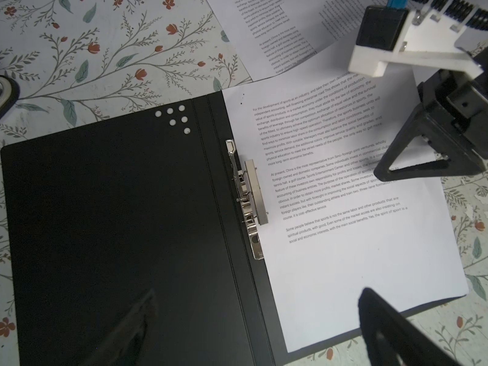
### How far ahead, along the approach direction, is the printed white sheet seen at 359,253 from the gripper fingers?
The along-axis distance from the fingertips to the printed white sheet seen at 359,253 works out to 4.6in.

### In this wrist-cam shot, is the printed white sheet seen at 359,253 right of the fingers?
Yes.

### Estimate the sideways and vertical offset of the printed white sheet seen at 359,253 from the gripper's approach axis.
To center the printed white sheet seen at 359,253 on the tool axis, the gripper moves 4.8in right and 3.5in down.

